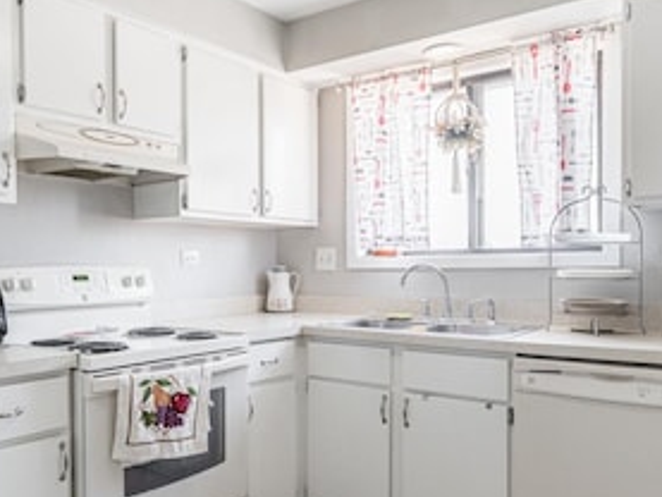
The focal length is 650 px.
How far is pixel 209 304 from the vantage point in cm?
341

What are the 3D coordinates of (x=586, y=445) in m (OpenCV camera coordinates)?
(0.87, 0.69, 2.37)

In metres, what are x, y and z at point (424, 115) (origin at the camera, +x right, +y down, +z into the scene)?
(0.46, -0.69, 3.51)

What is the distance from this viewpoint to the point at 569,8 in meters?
2.84

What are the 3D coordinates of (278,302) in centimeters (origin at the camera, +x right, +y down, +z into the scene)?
(-33, 32, 373)

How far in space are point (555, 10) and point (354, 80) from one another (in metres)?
1.18

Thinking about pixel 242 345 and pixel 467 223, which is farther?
pixel 467 223

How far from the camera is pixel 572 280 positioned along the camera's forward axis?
10.1ft

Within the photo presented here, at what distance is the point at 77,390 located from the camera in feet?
6.47

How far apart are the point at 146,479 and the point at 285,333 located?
99 cm

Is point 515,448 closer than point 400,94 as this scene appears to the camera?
Yes

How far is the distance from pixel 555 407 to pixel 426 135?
1.60 metres

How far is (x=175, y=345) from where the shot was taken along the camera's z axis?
232cm

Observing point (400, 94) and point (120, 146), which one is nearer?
point (120, 146)

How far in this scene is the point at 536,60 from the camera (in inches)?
124

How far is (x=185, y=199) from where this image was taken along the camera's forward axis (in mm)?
2885

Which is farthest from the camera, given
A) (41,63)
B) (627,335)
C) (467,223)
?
(467,223)

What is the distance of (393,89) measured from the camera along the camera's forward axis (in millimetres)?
3597

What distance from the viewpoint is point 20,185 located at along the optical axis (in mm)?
2496

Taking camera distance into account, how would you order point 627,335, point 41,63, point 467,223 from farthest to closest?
point 467,223
point 627,335
point 41,63

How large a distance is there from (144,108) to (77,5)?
48 centimetres

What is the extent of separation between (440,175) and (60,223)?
6.34ft

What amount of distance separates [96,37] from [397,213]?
70.0 inches
